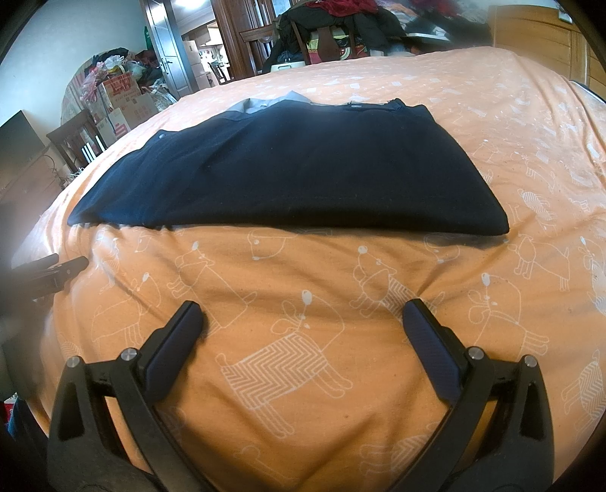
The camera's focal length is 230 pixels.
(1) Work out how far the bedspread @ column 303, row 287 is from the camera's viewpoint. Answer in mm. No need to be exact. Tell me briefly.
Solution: It's about 112 millimetres away.
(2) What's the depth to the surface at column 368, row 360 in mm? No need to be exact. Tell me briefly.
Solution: The depth is 85 millimetres.
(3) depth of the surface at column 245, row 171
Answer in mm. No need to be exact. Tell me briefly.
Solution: I'd say 177 millimetres.
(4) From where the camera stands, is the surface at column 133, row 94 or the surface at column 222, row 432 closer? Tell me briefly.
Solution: The surface at column 222, row 432 is closer.
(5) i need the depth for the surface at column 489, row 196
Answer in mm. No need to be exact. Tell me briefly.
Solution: Its depth is about 118 millimetres.
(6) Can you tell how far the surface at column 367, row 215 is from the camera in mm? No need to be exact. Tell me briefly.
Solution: The depth is 131 millimetres.
